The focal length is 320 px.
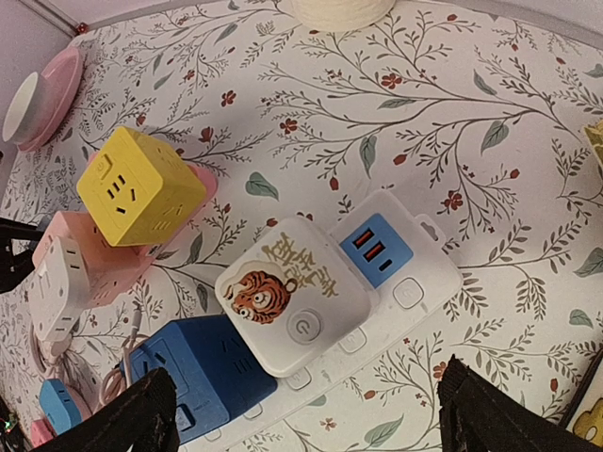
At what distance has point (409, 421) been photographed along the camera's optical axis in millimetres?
180

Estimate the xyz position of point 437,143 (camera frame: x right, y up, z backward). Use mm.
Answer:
(96, 57, -211)

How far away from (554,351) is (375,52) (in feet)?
0.876

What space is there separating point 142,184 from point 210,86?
16.0 centimetres

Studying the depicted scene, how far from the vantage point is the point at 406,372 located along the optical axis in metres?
0.189

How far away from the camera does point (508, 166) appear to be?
0.627ft

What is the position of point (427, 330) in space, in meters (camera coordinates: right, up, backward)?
(0.081, -0.069, -0.190)

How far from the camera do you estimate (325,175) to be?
233 millimetres

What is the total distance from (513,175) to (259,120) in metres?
0.204

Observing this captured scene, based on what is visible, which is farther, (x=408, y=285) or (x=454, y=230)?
(x=454, y=230)

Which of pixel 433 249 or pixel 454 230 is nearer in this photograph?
pixel 433 249

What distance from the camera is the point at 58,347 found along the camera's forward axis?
273 mm

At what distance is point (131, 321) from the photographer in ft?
0.875

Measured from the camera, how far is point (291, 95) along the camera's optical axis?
0.256m

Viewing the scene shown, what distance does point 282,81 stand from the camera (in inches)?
10.32

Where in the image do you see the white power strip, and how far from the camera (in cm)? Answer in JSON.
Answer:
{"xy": [405, 293], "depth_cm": 17.1}

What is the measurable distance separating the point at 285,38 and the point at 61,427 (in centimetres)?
46.1

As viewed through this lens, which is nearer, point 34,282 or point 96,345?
point 34,282
